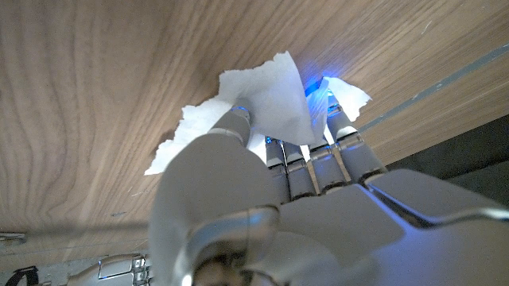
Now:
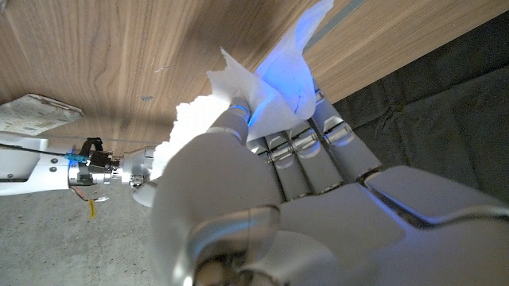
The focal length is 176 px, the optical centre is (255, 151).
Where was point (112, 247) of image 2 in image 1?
out of view
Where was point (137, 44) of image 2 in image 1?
[111, 181]
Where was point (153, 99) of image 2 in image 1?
[126, 213]
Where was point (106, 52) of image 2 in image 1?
[67, 189]
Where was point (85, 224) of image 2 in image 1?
out of view
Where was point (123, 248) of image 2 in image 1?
out of view
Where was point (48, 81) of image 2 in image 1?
out of view
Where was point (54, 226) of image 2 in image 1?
out of view
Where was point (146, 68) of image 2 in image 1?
[121, 195]
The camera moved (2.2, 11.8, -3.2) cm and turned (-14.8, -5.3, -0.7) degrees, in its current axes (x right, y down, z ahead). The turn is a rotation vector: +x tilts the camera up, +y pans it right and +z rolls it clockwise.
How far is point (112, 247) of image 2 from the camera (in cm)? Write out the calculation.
Same point in image 1: out of view, so can't triangulate
Estimated depth ≈ 64.4 cm
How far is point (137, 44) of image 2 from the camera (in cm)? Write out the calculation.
Same point in image 1: (111, 181)
Lens distortion: small, but non-square pixels can throw off triangulation
Estimated depth ≈ 25.7 cm
